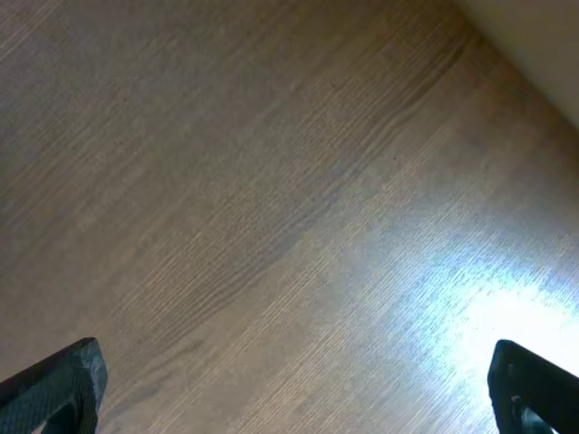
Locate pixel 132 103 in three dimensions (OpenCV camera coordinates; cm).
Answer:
(-12.9, -9.4, 32.4)

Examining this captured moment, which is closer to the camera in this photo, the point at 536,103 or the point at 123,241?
the point at 123,241

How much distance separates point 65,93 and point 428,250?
33.4 centimetres

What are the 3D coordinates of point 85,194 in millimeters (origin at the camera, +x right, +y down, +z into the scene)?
(-166, -18, 320)

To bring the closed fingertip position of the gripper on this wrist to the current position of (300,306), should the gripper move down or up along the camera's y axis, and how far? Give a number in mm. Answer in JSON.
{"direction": "down", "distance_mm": 43}

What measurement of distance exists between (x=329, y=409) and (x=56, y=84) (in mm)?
355

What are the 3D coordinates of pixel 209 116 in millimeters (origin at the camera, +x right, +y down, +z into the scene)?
(-67, -85, 330)

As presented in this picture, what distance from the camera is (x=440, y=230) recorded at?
35.0 cm

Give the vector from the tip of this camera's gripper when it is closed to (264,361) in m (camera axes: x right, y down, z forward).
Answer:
(-0.023, 0.088, 0.239)

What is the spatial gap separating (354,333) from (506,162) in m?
0.21

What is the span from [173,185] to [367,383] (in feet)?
0.79

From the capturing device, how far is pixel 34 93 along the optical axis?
316 mm

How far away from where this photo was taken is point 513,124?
0.36 meters

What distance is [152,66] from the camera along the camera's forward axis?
0.33 meters

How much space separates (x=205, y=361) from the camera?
32.9 centimetres

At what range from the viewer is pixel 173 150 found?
327mm

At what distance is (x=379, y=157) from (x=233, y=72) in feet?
0.48

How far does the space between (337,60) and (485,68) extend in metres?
0.14

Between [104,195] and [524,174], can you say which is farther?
[524,174]

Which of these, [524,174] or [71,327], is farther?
[524,174]

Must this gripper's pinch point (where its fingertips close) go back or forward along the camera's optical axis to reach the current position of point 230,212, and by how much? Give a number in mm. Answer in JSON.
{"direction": "forward", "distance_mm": 237}

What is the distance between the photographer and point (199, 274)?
0.33m

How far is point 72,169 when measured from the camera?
31.9 cm

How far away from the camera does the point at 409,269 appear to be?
0.35 meters

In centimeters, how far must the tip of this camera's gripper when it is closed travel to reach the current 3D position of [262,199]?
24.6
